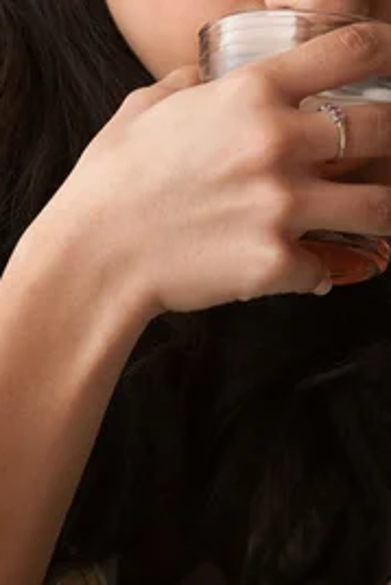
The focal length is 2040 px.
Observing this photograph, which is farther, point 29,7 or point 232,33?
point 29,7

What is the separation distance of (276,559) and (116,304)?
377 mm

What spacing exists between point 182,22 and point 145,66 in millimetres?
112

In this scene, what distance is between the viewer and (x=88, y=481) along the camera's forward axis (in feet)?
4.40

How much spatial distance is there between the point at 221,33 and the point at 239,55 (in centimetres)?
2

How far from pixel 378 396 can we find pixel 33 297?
46 centimetres

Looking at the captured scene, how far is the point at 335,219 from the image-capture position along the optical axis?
103 cm

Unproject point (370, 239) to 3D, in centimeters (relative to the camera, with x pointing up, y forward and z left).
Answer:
(3, 106, -9)

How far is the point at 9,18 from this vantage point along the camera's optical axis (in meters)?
1.38

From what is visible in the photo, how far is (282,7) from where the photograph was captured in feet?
3.81

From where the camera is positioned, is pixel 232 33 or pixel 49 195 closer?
pixel 232 33

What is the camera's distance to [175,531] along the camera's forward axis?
1393 mm

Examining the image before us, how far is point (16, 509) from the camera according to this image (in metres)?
1.09

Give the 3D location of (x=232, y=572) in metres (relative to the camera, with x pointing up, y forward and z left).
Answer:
(-0.19, 1.41, -0.03)

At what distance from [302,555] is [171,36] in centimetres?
38

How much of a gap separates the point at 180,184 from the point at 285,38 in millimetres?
92

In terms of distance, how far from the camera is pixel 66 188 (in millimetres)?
1074

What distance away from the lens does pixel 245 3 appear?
47.5 inches

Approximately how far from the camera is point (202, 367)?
1426 mm

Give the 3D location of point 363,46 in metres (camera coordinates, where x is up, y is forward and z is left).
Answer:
(0.12, 1.00, -0.08)

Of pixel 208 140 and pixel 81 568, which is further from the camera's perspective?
pixel 81 568
